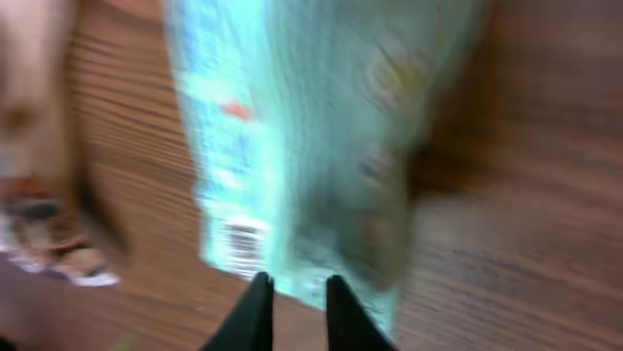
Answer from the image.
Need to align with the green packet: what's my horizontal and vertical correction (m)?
Right 0.000 m; up 0.057 m
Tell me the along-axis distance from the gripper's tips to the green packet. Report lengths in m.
0.032 m
